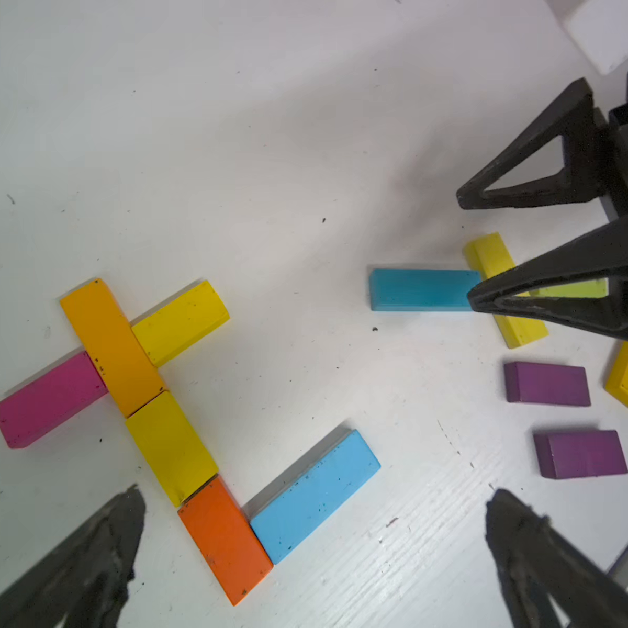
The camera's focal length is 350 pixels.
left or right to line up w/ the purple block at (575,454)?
right
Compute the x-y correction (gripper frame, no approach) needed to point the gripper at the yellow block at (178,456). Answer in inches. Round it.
left: 3 inches, down: 4 inches
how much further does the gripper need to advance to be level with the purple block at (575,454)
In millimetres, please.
roughly 120 millimetres
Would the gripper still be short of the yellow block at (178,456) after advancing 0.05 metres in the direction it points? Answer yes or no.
yes
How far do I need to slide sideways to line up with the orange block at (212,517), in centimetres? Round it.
left: 6 centimetres
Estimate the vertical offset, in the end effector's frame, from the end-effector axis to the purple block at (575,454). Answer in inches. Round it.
down: 5 inches
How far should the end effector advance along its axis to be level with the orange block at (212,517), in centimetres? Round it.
roughly 8 centimetres
